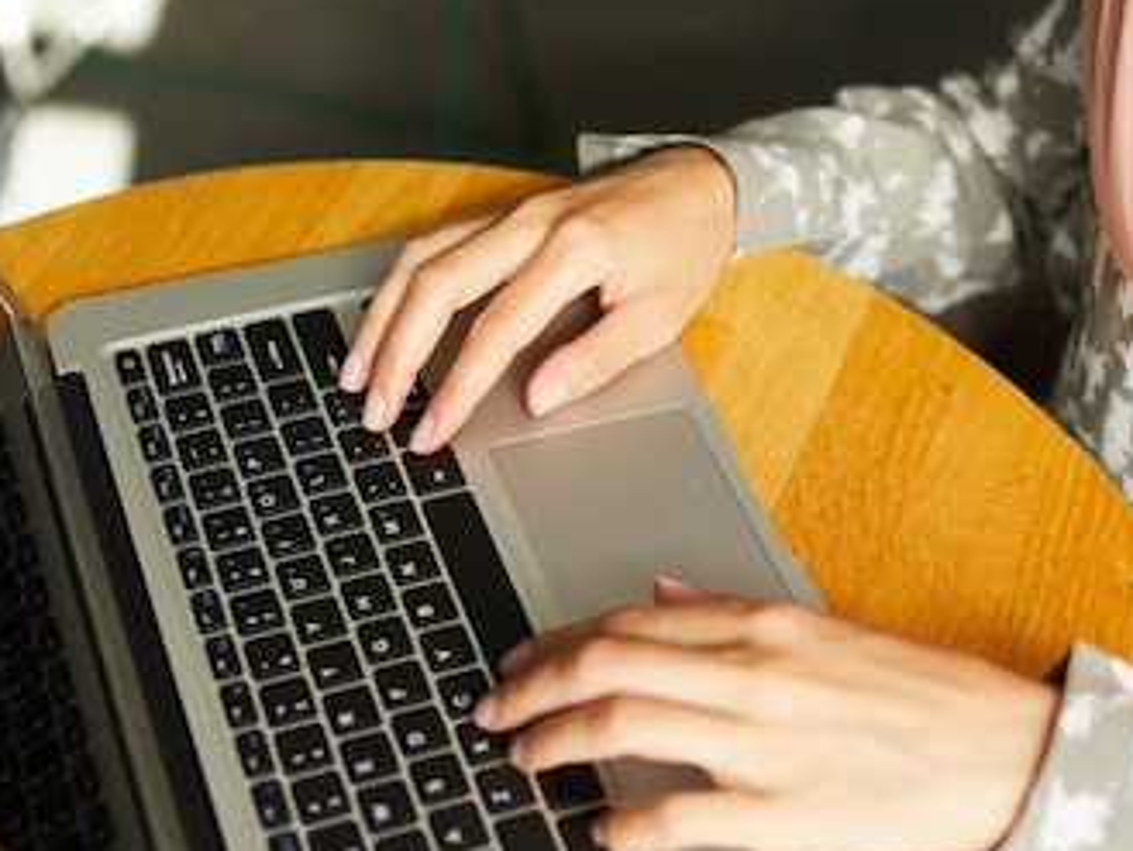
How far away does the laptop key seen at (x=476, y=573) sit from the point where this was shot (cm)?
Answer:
It's 79.1 cm away.
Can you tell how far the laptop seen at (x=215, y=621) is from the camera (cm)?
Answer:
Its depth is about 77.7 cm.
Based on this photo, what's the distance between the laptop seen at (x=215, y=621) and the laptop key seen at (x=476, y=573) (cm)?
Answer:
Estimated: 8.4 cm.
